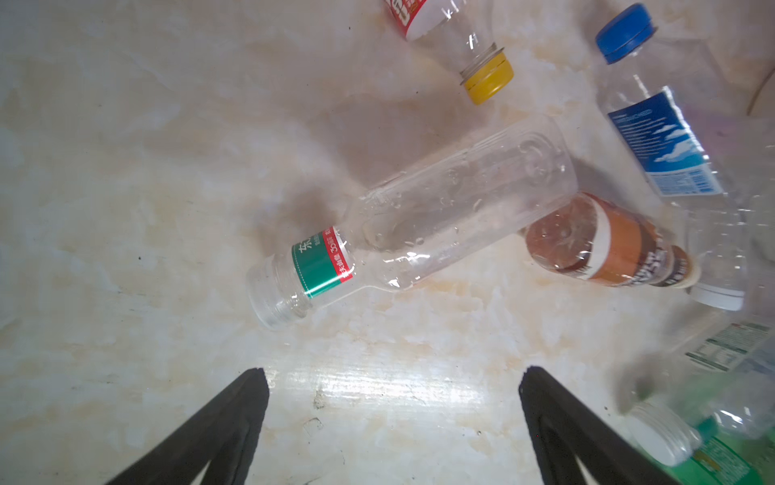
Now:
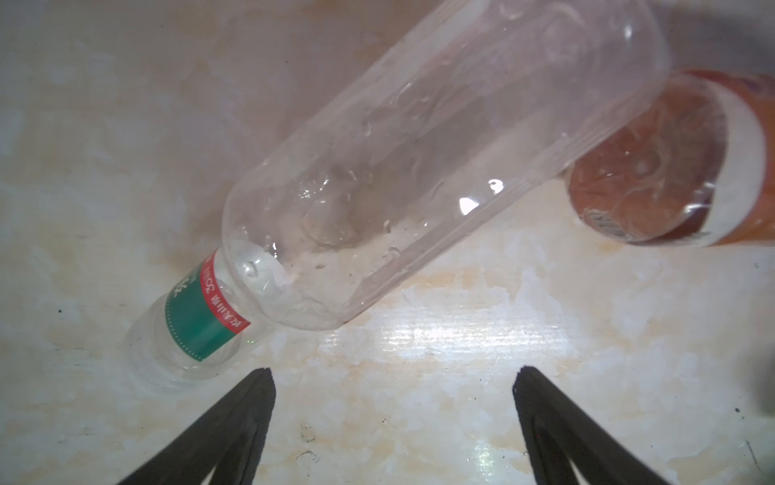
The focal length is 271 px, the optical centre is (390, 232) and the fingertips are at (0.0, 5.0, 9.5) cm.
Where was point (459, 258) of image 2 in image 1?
[456, 273]
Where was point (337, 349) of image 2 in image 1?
[362, 328]
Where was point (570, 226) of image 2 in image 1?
[522, 266]
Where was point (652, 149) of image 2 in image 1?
[568, 225]
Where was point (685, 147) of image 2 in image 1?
[582, 226]
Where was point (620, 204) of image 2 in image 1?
[553, 249]
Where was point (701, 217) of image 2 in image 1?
[587, 257]
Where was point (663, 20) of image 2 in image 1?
[574, 165]
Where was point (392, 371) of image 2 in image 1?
[398, 351]
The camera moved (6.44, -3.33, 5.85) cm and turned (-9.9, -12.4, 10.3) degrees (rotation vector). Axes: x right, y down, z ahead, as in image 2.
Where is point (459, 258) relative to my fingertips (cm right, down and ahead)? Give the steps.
Same point in image 1: (456, 273)
Lens distortion: small
Corrected for the turn = (456, 273) rotated by (9.9, 12.4, -10.3) degrees = (524, 208)
Disparity in x = 524 - 459 = 65 px
Pixels from centre = 524 - 390 = 134 px
Depth = (focal length * move right - pixels from centre * move ahead) / disparity = (271 * 6.44 - 134 * 5.85) / 65 = (1745.24 - 783.9) / 65 = 961.34 / 65 = 14.8 cm
Right of the camera = (x - centre x) * depth / focal length = (459 - 390) * 14.8 / 271 = 3.8 cm
Down from the camera = (y - centre y) * depth / focal length = (258 - 232) * 14.8 / 271 = 1.4 cm
Offset = (right, down, depth) - fingertips = (3.8, 1.4, 14.8) - (0.0, 5.0, 9.5) = (3.8, -3.6, 5.3) cm
Between the fingers? no
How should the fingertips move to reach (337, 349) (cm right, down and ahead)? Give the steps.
Same point in image 1: (362, 328)
Lens distortion: small
Corrected for the turn = (362, 328) rotated by (9.9, 12.4, -10.3) degrees = (434, 277)
Disparity in x = 434 - 337 = 97 px
Pixels from centre = 434 - 390 = 44 px
Depth = (focal length * move right - pixels from centre * move ahead) / disparity = (271 * 6.44 - 44 * 5.85) / 97 = (1745.24 - 257.4) / 97 = 1487.84 / 97 = 15.3 cm
Right of the camera ~ -3.0 cm
Down from the camera ~ 6.2 cm
Offset = (right, down, depth) - fingertips = (-3.0, 6.2, 15.3) - (0.0, 5.0, 9.5) = (-3.0, 1.2, 5.8) cm
Between the fingers? no
